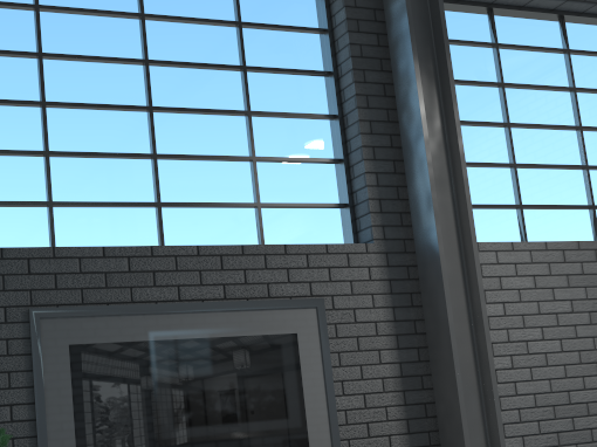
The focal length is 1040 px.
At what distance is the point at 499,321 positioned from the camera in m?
5.69

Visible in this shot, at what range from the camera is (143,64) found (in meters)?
5.28

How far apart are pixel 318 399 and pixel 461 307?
0.89m

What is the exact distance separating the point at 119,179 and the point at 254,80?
3.20 feet

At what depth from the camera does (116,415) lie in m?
4.58

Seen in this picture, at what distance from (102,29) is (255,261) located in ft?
4.62

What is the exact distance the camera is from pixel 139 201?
510 centimetres

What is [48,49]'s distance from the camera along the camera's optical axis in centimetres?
506

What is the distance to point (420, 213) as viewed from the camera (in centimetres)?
538

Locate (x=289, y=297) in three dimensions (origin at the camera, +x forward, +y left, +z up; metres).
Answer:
(5.13, 0.04, -0.37)

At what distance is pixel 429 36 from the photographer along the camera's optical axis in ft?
18.5

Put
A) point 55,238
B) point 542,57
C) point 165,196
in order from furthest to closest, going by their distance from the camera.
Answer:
point 542,57
point 165,196
point 55,238

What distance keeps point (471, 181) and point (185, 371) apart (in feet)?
7.21

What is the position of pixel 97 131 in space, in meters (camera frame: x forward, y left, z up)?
(5.08, 0.99, 0.45)

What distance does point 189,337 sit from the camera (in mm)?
4822

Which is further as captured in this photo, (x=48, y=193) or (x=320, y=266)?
(x=320, y=266)

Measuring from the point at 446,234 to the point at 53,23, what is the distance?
88.5 inches

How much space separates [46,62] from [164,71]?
62 centimetres

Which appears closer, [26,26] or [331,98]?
[26,26]

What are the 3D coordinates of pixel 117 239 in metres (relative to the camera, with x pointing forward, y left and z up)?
(5.00, 0.88, -0.08)

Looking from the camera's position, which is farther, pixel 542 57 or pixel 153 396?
pixel 542 57

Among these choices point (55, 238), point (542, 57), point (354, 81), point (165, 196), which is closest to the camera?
point (55, 238)

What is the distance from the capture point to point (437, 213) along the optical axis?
5291 mm
